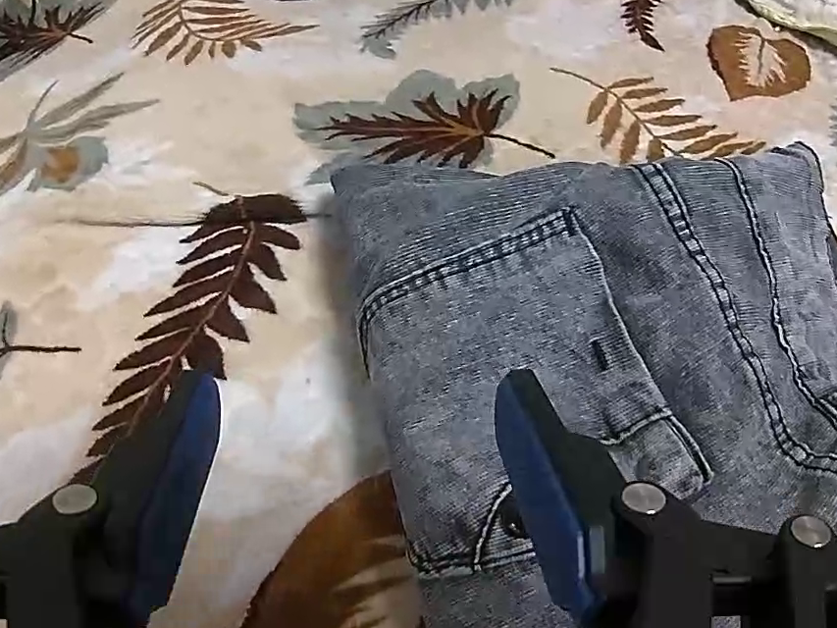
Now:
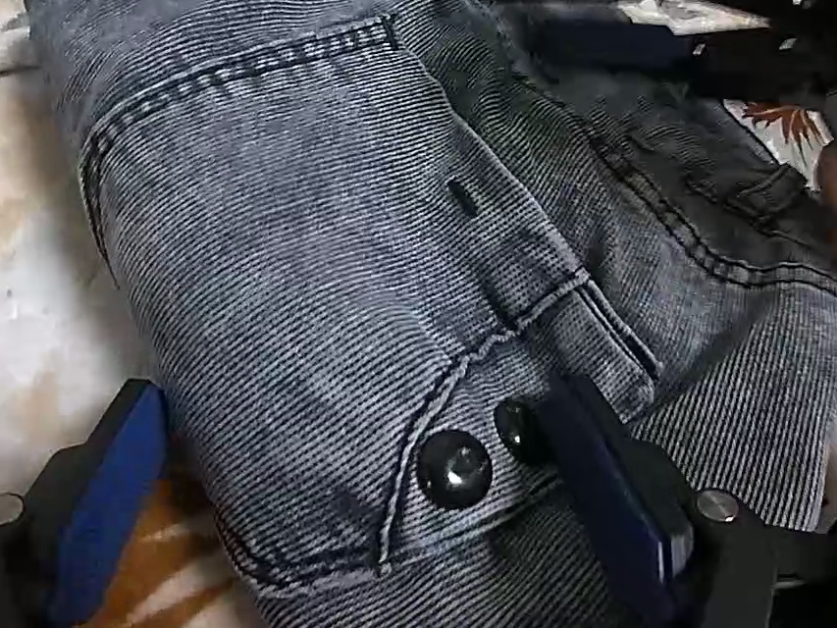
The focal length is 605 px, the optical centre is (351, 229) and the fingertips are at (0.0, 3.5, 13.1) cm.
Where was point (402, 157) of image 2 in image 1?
[561, 320]
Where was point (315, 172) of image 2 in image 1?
[492, 339]
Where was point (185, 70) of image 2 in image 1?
[422, 268]
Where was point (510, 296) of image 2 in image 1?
[618, 419]
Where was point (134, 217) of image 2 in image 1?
[381, 361]
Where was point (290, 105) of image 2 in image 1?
[485, 292]
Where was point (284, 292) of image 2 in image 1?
[453, 418]
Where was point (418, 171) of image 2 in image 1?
[572, 329]
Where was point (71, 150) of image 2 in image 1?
[354, 304]
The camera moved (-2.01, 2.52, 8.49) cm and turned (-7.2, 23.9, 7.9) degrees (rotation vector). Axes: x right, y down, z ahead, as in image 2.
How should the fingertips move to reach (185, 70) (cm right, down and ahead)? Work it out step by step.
In image 1: (422, 268)
Lens distortion: too large to triangulate
Depth ≈ 13.2 cm
Right of the camera ≈ -3.8 cm
Down from the camera ≈ -3.7 cm
From the fingertips = (right, down, depth) − fingertips = (-3.8, -3.7, 13.2) − (0.0, 3.5, 13.1) = (-3.8, -7.2, 0.1) cm
Would the fingertips close on that exact spot? no
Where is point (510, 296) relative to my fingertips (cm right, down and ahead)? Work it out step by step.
In image 1: (618, 419)
Lens distortion: too large to triangulate
Depth ≈ 12.2 cm
Right of the camera = (x − centre x) × depth ÷ focal length = (510 − 351) × 12.2 ÷ 605 = 3.2 cm
Down from the camera = (y − centre y) × depth ÷ focal length = (296 − 229) × 12.2 ÷ 605 = 1.4 cm
From the fingertips = (right, down, depth) − fingertips = (3.2, 1.4, 12.2) − (0.0, 3.5, 13.1) = (3.2, -2.1, -0.9) cm
Would the fingertips close on that exact spot? no
